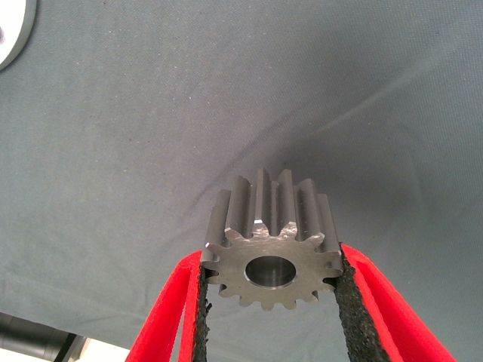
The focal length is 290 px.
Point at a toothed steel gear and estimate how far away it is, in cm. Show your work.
Pixel: (272, 252)
Edge pixels: (201, 258), (333, 224)
Size in pixels = √((333 − 201)² + (258 − 224)²) = 136 px
Actual size ≈ 4.0 cm
Distance from the camera = focal length × actual size / size in pixels = 290 × 4.0 / 136 = 8.5 cm
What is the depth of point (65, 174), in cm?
19.0
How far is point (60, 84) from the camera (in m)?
0.160
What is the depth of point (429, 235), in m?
0.198
